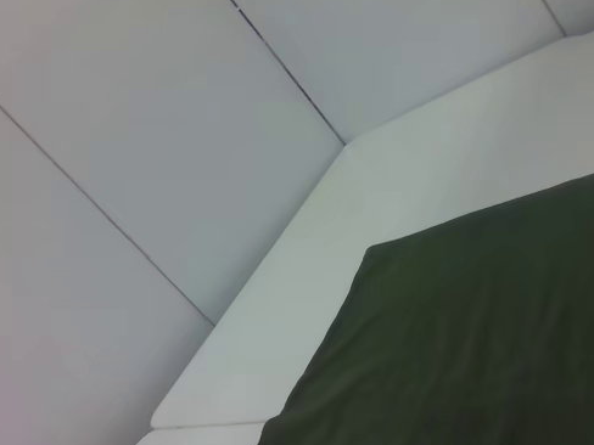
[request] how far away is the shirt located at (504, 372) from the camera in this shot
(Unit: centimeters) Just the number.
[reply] 51.4
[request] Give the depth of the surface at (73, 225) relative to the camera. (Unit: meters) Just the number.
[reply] 0.915
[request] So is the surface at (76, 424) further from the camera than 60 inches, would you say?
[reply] no
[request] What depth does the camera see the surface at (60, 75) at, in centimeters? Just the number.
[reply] 93.1
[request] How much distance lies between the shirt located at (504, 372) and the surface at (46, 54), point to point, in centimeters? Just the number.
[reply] 68.8
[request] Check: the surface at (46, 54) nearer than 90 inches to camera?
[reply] yes
